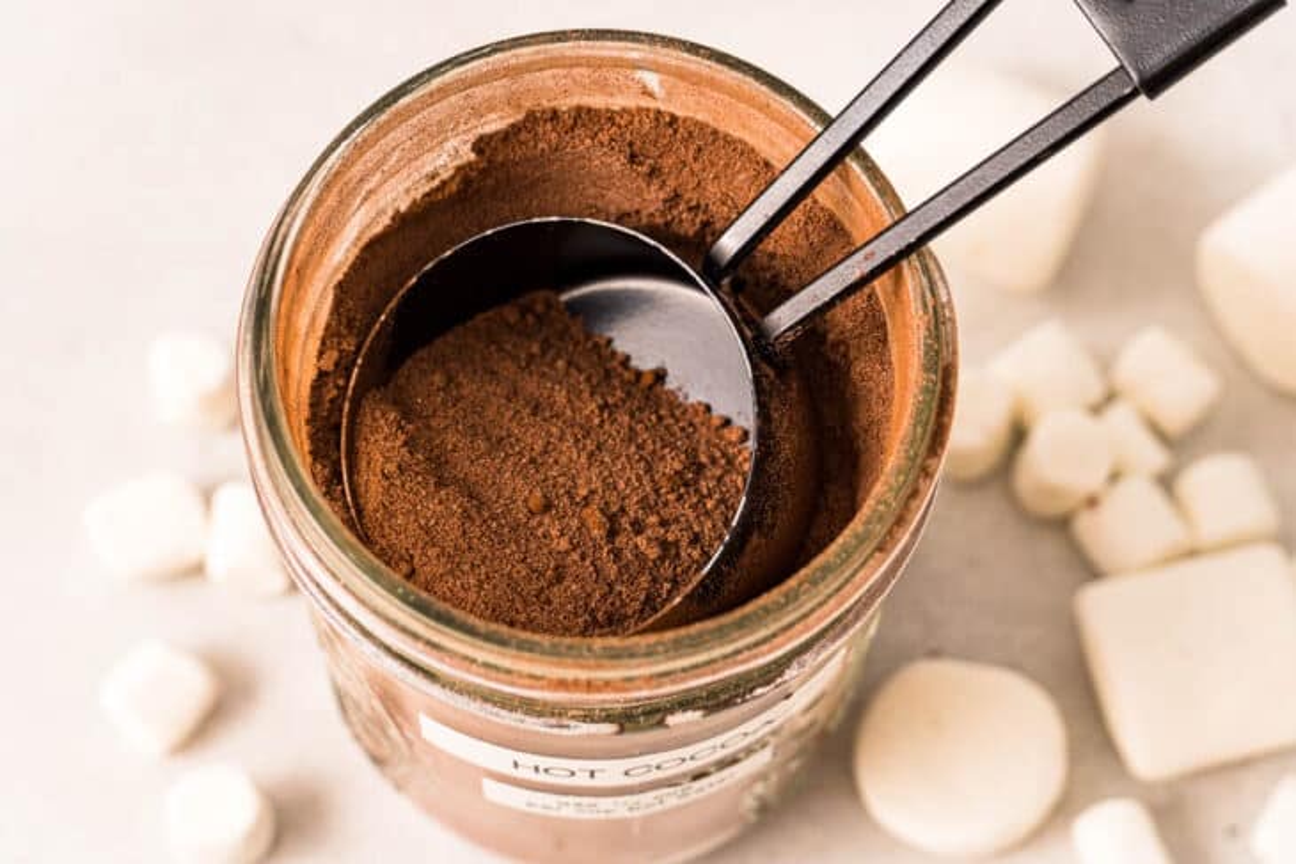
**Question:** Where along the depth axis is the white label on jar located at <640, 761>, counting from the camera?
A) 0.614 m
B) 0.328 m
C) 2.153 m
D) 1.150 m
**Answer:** B)

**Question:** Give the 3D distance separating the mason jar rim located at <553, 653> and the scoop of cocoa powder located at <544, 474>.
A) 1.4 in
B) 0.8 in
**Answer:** A)

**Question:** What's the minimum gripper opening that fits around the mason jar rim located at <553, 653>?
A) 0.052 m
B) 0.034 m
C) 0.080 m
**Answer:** C)

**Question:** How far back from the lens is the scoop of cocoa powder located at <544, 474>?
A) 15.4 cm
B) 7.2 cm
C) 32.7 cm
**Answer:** C)

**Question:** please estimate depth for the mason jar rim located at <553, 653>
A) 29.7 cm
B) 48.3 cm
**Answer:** A)

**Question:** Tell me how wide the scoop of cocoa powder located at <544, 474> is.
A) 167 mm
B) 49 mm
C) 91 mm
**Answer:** B)

